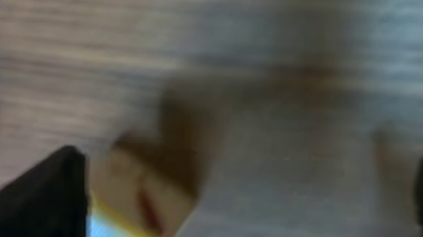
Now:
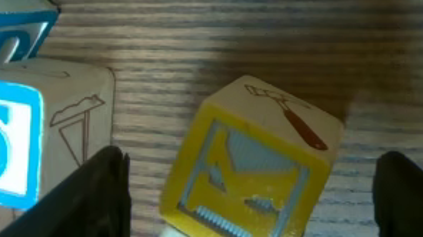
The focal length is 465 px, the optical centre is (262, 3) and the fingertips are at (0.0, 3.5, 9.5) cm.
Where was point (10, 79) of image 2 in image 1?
out of view
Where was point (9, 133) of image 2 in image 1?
out of view
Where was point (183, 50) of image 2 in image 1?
[65, 114]
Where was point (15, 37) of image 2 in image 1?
out of view
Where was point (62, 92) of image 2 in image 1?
out of view
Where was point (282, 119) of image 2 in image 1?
[132, 200]
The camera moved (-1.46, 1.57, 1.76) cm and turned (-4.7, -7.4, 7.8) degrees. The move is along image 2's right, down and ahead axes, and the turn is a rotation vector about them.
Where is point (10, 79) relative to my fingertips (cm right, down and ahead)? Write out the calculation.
In image 1: out of view, so can't triangulate
Depth ≈ 11.5 cm
Right of the camera = (x − centre x) × depth / focal length = (10 − 262) × 11.5 / 465 = -6.2 cm
Down from the camera = (y − centre y) × depth / focal length = (79 − 3) × 11.5 / 465 = 1.9 cm
Offset = (right, down, depth) − fingertips = (-6.2, 1.9, 11.5) − (0.0, 3.5, 9.5) = (-6.2, -1.6, 2.0) cm
Is that point where the fingertips would close? no
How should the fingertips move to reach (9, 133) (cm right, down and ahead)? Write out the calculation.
In image 1: out of view, so can't triangulate
Depth ≈ 11.1 cm
Right of the camera = (x − centre x) × depth / focal length = (9 − 262) × 11.1 / 465 = -6.0 cm
Down from the camera = (y − centre y) × depth / focal length = (133 − 3) × 11.1 / 465 = 3.1 cm
Offset = (right, down, depth) − fingertips = (-6.0, 3.1, 11.1) − (0.0, 3.5, 9.5) = (-6.0, -0.4, 1.6) cm
Is that point where the fingertips would close? no
